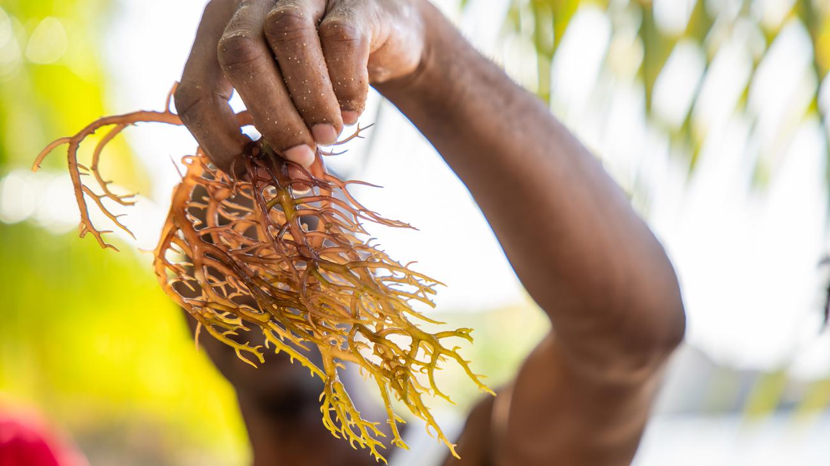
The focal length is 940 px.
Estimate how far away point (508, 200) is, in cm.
45.4
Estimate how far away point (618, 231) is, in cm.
47.4
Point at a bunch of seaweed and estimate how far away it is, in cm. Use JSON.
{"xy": [288, 273], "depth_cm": 39.1}
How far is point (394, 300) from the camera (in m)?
0.379
